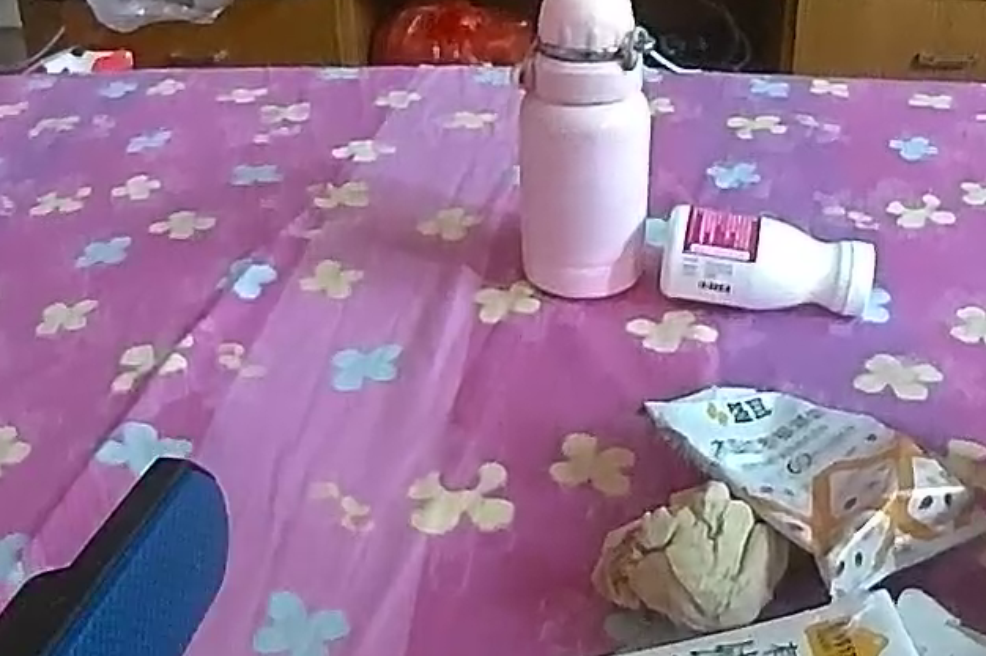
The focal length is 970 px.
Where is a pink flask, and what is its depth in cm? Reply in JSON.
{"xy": [588, 161], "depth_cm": 48.3}
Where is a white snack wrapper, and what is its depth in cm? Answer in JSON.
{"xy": [805, 460], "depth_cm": 37.5}
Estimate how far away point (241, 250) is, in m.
0.554
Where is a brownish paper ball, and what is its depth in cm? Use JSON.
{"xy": [695, 557], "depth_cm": 30.9}
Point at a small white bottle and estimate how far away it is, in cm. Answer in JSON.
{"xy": [766, 258], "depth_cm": 48.7}
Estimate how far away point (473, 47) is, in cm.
152.6
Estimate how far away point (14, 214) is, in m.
0.589
